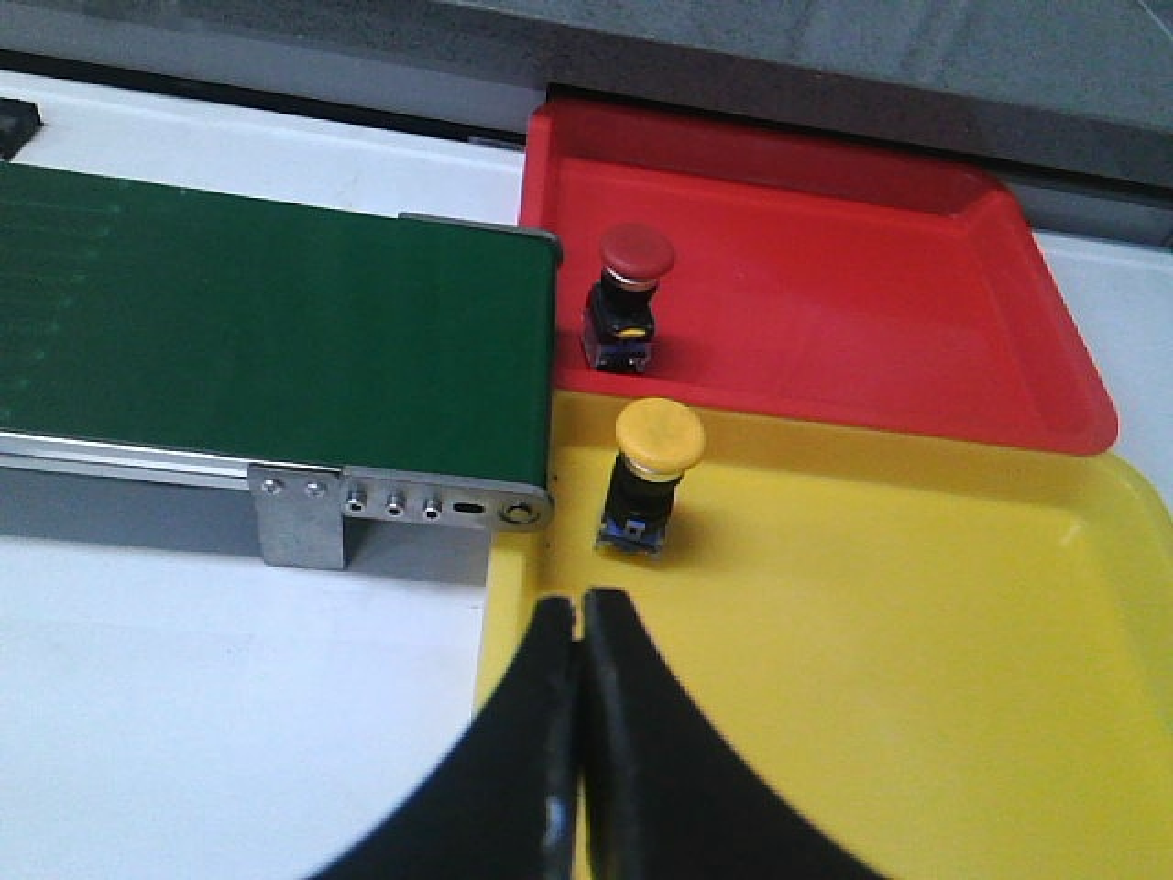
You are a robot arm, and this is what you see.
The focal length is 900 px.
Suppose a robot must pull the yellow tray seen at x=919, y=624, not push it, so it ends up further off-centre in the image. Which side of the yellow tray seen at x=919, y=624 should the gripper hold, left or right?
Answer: right
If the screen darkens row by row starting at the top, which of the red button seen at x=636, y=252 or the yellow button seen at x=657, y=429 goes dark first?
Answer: the red button
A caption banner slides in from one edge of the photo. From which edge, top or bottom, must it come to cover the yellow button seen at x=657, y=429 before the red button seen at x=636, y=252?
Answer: bottom
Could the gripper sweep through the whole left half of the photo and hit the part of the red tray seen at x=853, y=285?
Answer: no
